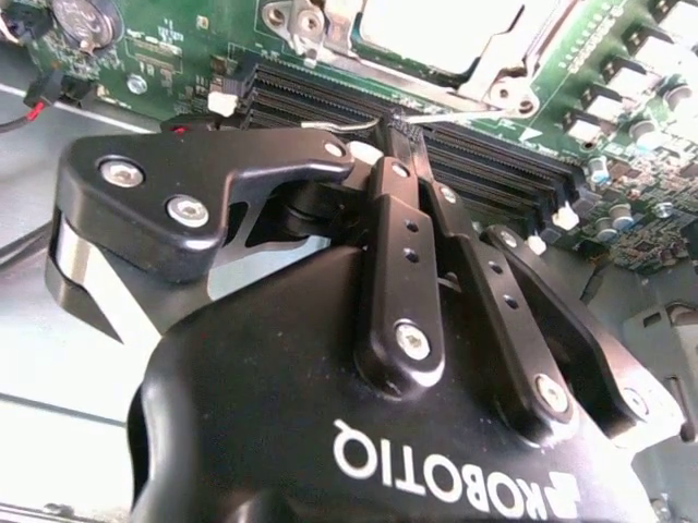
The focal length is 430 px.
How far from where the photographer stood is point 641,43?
13.0cm

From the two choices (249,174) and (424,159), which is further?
(424,159)

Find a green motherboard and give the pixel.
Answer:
[165,60]

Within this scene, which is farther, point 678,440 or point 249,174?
point 678,440

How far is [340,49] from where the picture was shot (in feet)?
0.453

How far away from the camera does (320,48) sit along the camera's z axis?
14.0cm

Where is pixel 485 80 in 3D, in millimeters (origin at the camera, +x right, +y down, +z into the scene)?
(46, -59, 144)

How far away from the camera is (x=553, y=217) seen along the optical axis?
18.2 cm

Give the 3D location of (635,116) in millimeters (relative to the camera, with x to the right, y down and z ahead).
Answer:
(104, -50, 154)

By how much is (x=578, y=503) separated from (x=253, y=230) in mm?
93

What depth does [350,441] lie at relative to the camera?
5.9 cm

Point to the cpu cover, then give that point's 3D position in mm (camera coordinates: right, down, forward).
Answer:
[491,74], at (47, -60, 142)

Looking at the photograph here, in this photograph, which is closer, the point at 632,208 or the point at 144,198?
the point at 144,198

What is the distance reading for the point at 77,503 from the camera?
0.115 meters

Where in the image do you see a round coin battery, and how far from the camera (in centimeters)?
(88,16), 13.9 centimeters

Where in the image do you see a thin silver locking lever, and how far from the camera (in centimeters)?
[469,112], 15.7 centimeters

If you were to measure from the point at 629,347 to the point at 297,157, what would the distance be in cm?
18.4

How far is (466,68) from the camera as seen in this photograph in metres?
0.141

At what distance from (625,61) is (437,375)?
0.427ft

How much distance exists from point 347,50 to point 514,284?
9.1 centimetres

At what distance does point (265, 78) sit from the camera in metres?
0.149
